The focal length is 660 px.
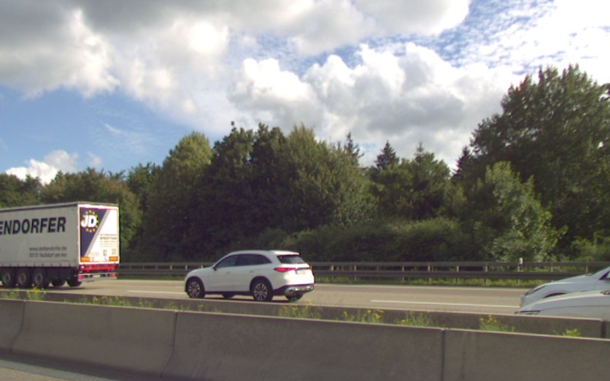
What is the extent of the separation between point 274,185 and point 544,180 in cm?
1978

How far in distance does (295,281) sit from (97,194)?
4885 cm

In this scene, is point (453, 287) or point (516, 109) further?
point (516, 109)

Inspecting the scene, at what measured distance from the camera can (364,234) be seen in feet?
129

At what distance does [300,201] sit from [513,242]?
15.3 m

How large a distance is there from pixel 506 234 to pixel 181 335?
1210 inches

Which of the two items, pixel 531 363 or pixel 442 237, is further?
pixel 442 237

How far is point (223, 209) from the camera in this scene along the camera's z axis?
47469 mm

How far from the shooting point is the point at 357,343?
6.38 m

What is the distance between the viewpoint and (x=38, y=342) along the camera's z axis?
936cm

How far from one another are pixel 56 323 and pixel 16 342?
0.98 meters

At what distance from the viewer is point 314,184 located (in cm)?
4324

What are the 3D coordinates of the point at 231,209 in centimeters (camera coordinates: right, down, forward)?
(-535, 137, 4734)

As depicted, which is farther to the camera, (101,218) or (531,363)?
(101,218)

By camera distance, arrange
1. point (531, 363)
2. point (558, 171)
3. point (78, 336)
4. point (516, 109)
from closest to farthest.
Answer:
point (531, 363) < point (78, 336) < point (558, 171) < point (516, 109)

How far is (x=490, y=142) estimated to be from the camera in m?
48.0

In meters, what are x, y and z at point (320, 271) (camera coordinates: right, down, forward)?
(0.46, 2.43, 20.14)

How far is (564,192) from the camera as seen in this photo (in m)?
47.4

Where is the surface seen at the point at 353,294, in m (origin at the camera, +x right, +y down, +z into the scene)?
(1.84, 3.97, 25.86)

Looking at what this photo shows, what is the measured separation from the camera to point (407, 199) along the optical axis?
56579 mm

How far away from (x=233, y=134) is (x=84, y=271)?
23484mm

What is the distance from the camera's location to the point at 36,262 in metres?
30.6

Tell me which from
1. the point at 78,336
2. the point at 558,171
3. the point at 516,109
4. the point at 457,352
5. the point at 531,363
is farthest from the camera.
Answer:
the point at 516,109
